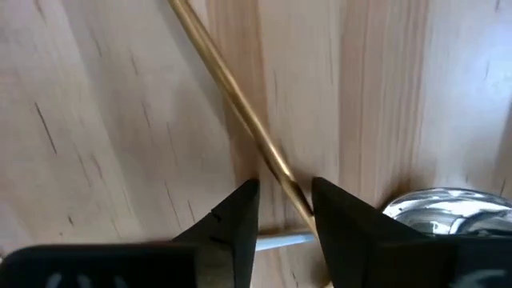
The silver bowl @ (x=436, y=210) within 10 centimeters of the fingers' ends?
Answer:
Yes
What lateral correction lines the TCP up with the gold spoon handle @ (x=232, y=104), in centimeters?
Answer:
Left 2.0 centimeters
